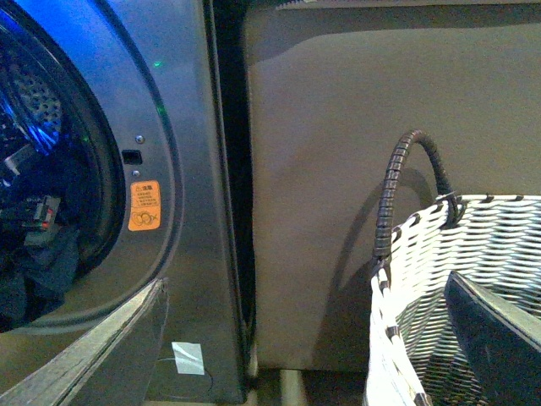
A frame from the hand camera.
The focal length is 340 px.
What's the distance between the gripper's fingertips and the clothes near <38, 271>?
A: 19.3 cm
B: 39.2 cm
B
Give the horizontal offset in the image from the fingertips to the washing machine near <182, 111>.
A: left 8.3 cm
B: right 8.3 cm
A
What's the along-axis gap between the gripper tips and the washing machine near <182, 111>?
A: 11.4 cm
B: 38.6 cm
C: 21.0 cm
C
